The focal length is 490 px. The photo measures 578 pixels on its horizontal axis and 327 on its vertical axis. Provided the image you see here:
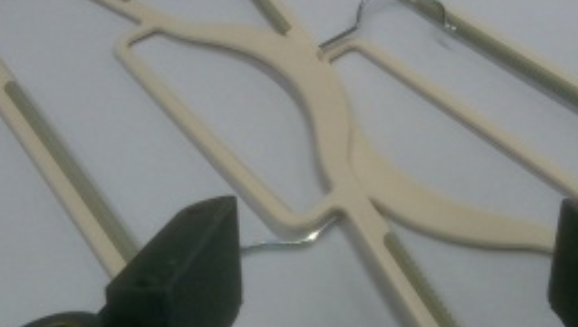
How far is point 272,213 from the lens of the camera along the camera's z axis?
0.638ft

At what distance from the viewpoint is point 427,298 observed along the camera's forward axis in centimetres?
16.5

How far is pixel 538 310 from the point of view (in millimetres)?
161

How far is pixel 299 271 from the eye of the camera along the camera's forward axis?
0.585 feet

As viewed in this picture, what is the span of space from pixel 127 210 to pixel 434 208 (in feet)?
0.399

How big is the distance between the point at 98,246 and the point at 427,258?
12.4 centimetres

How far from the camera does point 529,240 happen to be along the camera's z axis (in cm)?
17.6

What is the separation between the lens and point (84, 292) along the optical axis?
0.594 ft

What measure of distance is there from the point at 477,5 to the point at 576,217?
0.219m

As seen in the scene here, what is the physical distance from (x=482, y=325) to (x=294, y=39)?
0.168 meters

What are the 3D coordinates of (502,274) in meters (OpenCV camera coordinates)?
(0.079, 0.041, 0.171)

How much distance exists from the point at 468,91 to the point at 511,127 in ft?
0.093

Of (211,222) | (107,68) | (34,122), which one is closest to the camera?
(211,222)

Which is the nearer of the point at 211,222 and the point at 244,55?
the point at 211,222

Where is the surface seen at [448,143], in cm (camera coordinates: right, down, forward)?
(7.1, -0.9, 21.2)

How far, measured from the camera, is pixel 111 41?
0.878 ft

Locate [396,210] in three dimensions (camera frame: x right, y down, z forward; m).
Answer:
(0.043, 0.019, 0.190)

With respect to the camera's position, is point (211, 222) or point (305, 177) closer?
point (211, 222)

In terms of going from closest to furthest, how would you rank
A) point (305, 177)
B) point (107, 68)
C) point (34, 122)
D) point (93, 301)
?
1. point (93, 301)
2. point (305, 177)
3. point (34, 122)
4. point (107, 68)

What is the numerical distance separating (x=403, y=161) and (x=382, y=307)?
0.221ft

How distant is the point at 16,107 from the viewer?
24.0 centimetres

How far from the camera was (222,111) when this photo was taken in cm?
23.2

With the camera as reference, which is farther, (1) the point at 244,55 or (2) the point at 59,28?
(2) the point at 59,28
